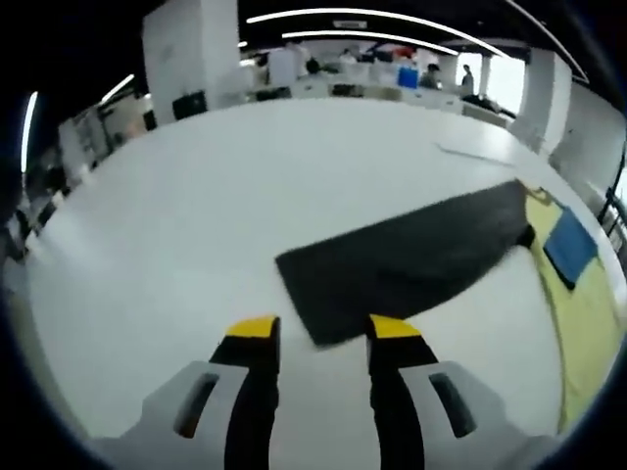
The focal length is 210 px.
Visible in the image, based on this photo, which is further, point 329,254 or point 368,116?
point 368,116

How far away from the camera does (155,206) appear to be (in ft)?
0.842

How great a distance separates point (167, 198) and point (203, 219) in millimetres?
126

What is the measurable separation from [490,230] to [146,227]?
0.454 meters

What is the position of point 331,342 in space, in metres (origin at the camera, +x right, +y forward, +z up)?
(0.007, 0.125, -0.075)

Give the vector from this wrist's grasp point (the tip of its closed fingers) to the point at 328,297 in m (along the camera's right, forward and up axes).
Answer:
(0.008, 0.027, 0.001)

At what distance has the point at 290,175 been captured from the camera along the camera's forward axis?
28.3 centimetres

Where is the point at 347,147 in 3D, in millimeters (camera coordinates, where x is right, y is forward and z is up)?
(46, 354, 150)

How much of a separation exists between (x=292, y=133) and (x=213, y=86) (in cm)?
215.4

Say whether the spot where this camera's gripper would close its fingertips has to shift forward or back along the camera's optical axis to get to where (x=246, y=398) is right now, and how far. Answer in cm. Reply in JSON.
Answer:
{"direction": "back", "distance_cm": 7.7}

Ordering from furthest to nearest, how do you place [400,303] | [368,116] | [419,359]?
[368,116]
[400,303]
[419,359]

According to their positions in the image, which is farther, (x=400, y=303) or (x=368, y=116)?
(x=368, y=116)

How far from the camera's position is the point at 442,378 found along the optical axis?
0.054 m

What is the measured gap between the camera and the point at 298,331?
0.132 meters

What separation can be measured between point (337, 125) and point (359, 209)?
1.077 feet

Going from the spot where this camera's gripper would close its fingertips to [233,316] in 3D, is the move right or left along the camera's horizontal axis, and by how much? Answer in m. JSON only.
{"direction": "left", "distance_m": 0.064}

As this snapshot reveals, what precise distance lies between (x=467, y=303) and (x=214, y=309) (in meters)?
0.208

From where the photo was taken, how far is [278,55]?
1.499 metres

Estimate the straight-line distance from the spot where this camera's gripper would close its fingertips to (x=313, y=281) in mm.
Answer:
38

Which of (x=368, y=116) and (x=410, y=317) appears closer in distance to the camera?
(x=410, y=317)

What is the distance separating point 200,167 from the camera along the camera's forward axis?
33.5 centimetres

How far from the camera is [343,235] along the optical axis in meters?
0.196

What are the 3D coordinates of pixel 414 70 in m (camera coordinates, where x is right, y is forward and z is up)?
(1.028, 1.617, 1.760)

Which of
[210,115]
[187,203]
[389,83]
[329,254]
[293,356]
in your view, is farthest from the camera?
[389,83]

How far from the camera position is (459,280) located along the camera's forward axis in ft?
0.494

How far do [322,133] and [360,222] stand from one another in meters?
0.293

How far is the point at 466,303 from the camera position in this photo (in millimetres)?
135
